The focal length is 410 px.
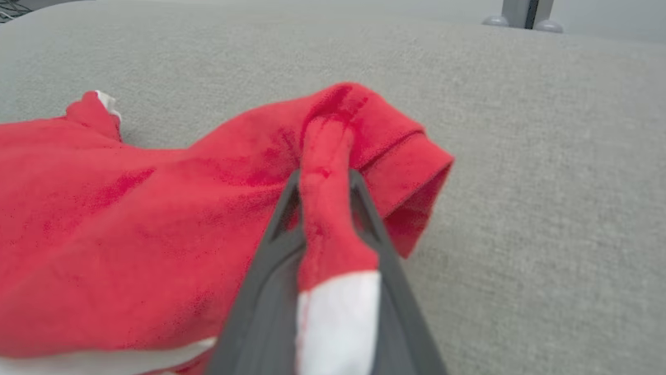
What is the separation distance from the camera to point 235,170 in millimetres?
126

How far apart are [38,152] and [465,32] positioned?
0.299 metres

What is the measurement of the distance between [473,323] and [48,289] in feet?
0.465

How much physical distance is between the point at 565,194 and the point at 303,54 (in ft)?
0.684

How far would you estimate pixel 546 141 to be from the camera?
0.675 feet

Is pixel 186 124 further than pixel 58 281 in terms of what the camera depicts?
Yes

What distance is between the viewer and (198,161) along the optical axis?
0.131 m

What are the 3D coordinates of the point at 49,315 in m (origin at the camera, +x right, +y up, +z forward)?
(-0.088, -0.039, 0.124)

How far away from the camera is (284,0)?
717 millimetres

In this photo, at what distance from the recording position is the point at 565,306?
0.147m

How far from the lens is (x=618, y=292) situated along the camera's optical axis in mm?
148

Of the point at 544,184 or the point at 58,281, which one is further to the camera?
the point at 544,184

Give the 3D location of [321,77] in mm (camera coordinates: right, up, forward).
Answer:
(-8, 78, 275)

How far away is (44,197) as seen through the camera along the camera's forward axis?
0.494ft

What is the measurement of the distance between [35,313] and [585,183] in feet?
0.723

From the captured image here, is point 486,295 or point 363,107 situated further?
point 486,295

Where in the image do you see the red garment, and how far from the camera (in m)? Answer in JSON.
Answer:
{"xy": [51, 236], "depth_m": 0.146}

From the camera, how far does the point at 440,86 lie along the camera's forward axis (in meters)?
0.252
